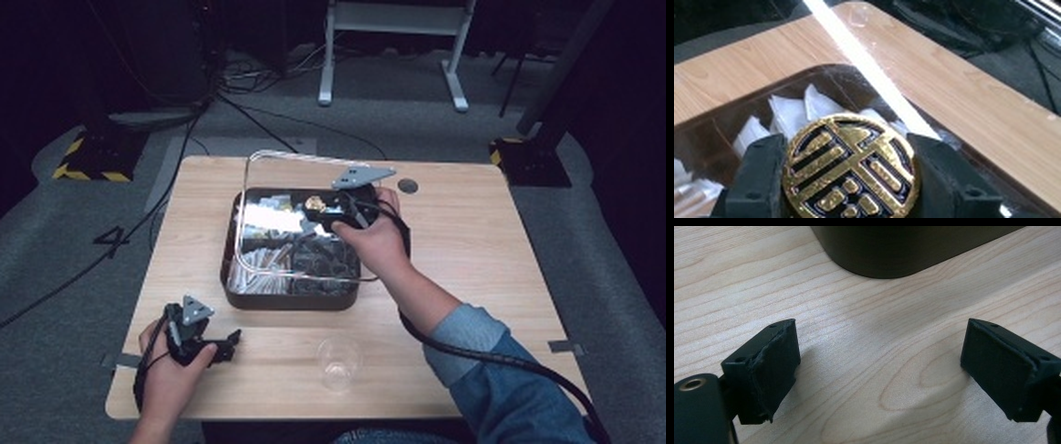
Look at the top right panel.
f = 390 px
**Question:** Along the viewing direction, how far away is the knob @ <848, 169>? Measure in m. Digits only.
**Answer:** 0.091

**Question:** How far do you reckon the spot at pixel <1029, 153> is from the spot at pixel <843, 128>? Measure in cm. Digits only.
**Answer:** 30.1

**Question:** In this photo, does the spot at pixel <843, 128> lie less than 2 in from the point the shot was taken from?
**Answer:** No

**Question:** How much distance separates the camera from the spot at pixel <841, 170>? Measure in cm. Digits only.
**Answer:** 9.1

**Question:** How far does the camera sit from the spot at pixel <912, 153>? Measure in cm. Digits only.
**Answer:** 9.5

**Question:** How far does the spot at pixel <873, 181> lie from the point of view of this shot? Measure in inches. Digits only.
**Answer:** 3.5

